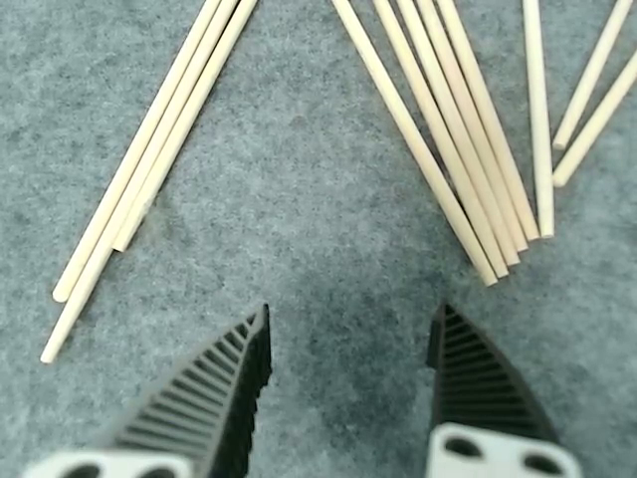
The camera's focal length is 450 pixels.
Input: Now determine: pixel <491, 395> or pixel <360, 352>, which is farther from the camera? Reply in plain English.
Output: Pixel <360, 352> is deeper.
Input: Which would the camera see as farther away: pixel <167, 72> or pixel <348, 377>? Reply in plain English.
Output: Pixel <167, 72>, it's more distant.
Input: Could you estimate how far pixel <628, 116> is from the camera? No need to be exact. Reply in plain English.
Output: Around 6 inches.
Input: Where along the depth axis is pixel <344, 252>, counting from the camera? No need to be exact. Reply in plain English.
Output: Its depth is about 6 inches.
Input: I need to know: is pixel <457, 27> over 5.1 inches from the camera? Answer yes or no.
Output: yes
